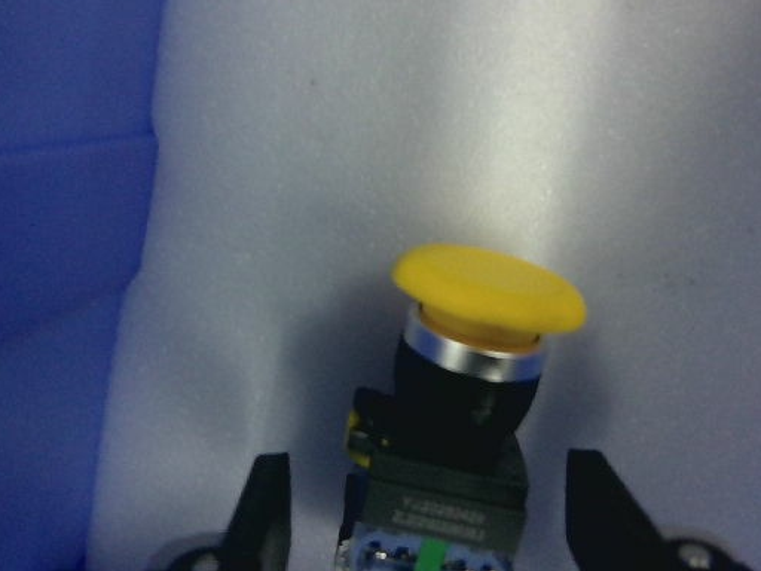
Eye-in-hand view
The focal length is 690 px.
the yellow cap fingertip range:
55 millimeters
